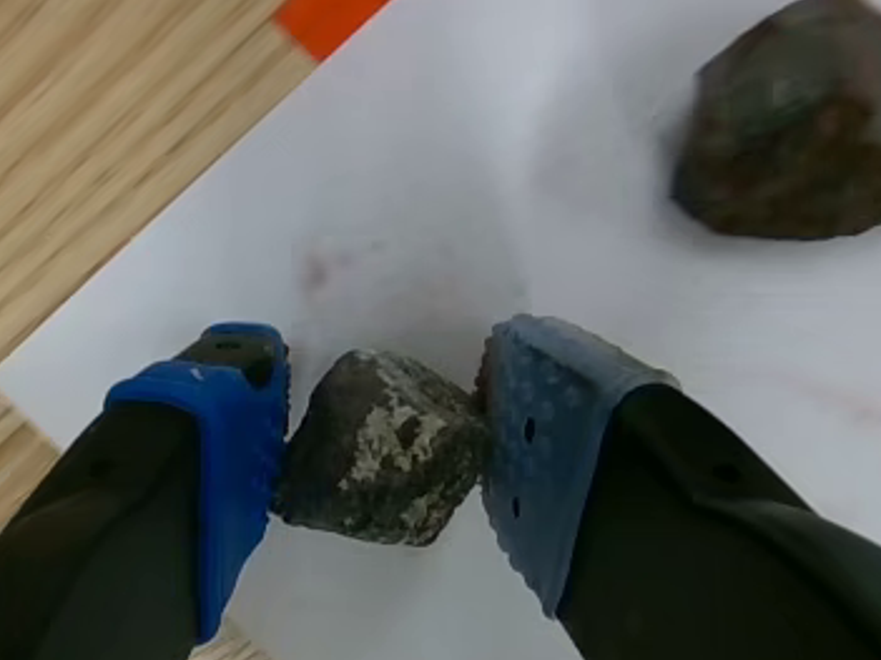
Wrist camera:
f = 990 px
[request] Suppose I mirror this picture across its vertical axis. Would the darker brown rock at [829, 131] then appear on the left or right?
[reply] left
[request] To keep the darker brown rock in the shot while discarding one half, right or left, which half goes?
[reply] left
